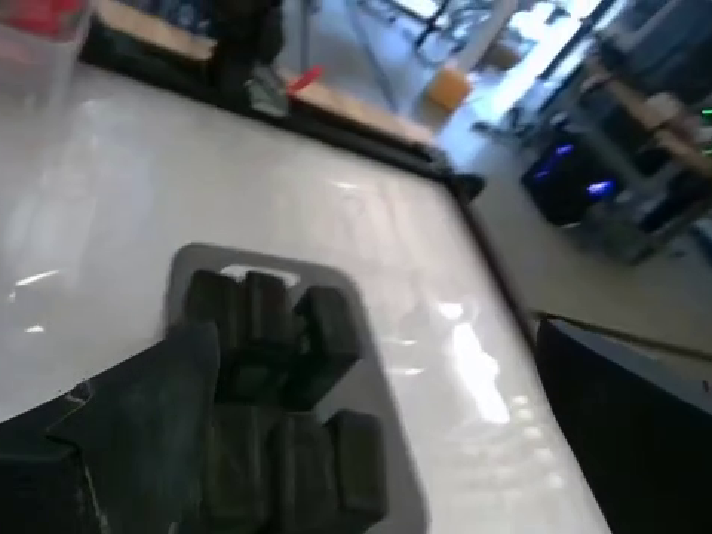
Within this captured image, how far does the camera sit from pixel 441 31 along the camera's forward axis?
170.68 inches

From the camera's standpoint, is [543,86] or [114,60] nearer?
[114,60]

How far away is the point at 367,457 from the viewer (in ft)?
0.863

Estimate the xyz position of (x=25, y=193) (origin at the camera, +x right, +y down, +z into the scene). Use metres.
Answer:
(-0.260, -0.058, 0.370)

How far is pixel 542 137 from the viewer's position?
395.5 centimetres

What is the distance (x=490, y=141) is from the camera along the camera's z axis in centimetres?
398.3

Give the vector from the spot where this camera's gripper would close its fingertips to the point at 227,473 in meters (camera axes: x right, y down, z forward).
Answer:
(-0.067, 0.077, 0.110)

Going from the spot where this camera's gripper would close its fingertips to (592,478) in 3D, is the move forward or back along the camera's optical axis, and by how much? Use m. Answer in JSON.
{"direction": "back", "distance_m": 0.019}

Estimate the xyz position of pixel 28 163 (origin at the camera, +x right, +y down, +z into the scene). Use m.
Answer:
(-0.273, -0.086, 0.392)

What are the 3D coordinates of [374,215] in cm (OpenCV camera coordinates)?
(2.3, -6.4, 60.9)

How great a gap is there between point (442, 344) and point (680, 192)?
3.635 m

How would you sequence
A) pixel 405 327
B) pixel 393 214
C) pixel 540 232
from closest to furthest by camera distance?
pixel 405 327 → pixel 393 214 → pixel 540 232

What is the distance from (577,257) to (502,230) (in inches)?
27.31

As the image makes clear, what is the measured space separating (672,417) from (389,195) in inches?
23.80

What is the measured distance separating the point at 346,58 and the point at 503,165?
1436 mm

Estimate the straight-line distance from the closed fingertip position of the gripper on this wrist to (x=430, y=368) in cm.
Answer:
37.7

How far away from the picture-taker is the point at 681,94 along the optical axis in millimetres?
3556

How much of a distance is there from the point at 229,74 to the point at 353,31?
3780 mm

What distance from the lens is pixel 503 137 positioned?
4.221 m

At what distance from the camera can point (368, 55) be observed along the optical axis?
3.738 meters

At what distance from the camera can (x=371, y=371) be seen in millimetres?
314

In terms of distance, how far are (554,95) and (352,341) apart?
4.166 metres

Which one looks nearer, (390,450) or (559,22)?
(390,450)

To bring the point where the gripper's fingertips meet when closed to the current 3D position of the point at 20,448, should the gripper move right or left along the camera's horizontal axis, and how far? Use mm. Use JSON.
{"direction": "left", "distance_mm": 46}

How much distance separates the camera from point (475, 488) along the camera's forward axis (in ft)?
1.315

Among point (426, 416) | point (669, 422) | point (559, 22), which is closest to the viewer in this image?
point (669, 422)

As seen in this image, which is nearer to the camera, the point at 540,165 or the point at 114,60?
the point at 114,60
